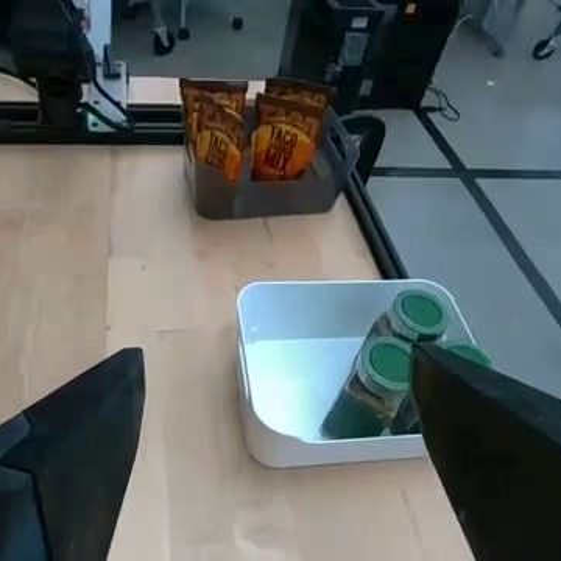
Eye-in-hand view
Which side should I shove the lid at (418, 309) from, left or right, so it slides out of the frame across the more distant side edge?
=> right
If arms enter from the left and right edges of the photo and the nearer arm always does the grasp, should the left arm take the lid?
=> no
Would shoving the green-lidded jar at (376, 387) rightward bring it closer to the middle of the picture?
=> no
